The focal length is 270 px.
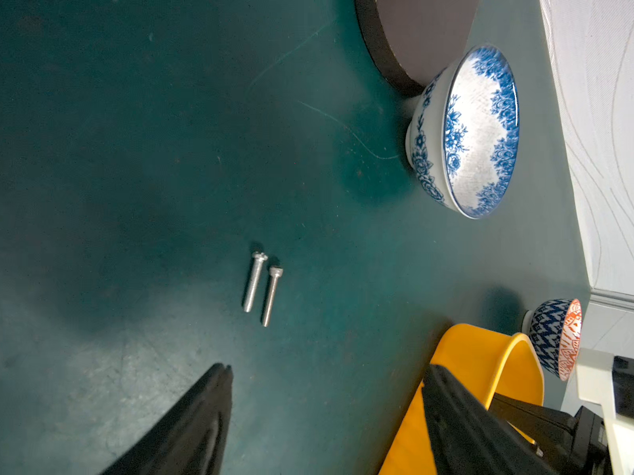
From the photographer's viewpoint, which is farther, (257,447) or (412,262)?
(412,262)

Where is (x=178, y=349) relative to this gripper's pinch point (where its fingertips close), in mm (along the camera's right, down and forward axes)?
(-75, 5, 44)

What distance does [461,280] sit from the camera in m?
0.293

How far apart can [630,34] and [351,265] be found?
0.507 meters

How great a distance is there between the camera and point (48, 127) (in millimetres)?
106

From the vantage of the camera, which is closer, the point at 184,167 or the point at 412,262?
the point at 184,167

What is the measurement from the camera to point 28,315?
0.109 m

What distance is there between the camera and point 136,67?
0.119 m

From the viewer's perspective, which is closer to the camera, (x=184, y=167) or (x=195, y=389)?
(x=195, y=389)

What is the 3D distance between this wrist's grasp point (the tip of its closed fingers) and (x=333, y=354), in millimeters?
108

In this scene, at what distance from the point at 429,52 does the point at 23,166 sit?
0.806ft

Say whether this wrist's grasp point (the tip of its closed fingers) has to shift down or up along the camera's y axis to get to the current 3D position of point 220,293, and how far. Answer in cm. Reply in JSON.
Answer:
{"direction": "up", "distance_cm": 2.0}

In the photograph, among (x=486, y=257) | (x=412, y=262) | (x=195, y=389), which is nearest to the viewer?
(x=195, y=389)

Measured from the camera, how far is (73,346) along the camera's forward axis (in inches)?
4.64

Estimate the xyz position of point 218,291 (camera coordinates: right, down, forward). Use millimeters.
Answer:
(-53, 27, 148)

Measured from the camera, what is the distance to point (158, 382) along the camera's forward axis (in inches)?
5.39

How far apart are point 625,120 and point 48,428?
2.351 feet

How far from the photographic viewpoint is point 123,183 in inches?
4.75

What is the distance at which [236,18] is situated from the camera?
13.8 centimetres

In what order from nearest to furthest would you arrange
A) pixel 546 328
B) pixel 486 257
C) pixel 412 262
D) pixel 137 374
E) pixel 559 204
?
pixel 137 374 < pixel 412 262 < pixel 486 257 < pixel 546 328 < pixel 559 204

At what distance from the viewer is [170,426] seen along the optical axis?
6.9 centimetres

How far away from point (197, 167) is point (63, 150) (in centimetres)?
4.9

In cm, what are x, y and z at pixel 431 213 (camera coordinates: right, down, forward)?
(11.0, -2.2, 25.0)

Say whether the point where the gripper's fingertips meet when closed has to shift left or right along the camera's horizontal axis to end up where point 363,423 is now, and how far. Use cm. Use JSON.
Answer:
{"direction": "right", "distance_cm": 3.4}

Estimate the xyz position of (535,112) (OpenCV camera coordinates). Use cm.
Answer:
(32.2, -17.2, 37.1)

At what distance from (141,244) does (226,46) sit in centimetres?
10.2

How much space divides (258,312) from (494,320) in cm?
34.1
